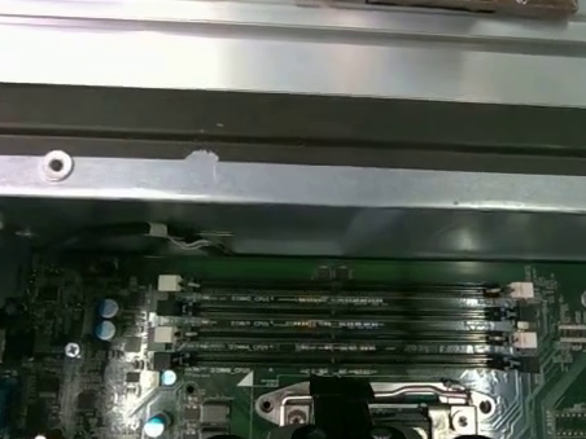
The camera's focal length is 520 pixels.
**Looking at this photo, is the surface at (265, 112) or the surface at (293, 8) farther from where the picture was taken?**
Seen from the camera, of the surface at (265, 112) and the surface at (293, 8) the further one is the surface at (293, 8).

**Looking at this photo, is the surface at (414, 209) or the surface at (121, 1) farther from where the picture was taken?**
Seen from the camera, of the surface at (414, 209) and the surface at (121, 1) the further one is the surface at (121, 1).

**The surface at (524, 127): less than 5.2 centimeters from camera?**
nope

